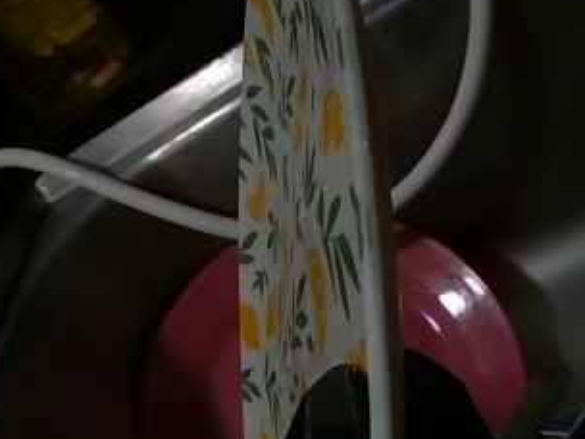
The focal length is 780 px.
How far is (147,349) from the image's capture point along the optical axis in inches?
17.59

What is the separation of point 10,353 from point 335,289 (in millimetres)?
307

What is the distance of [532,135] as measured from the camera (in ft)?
1.35

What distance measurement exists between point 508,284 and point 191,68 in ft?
0.71

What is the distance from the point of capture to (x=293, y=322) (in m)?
0.17

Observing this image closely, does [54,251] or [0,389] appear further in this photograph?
[54,251]

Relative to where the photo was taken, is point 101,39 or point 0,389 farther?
point 101,39

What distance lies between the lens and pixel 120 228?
1.421ft

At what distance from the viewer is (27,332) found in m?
0.39

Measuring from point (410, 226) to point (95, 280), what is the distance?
17.9 cm

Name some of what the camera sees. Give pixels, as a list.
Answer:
- plate (303, 205)

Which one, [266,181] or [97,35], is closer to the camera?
[266,181]

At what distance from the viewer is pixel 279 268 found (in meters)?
0.19

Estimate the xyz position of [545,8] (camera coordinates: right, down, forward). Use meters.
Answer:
(0.122, -0.102, 0.377)

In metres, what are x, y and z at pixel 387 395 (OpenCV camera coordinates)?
(0.010, 0.018, 0.077)

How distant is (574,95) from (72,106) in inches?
11.24

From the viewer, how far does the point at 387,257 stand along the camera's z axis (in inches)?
3.22

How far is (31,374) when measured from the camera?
0.38 metres
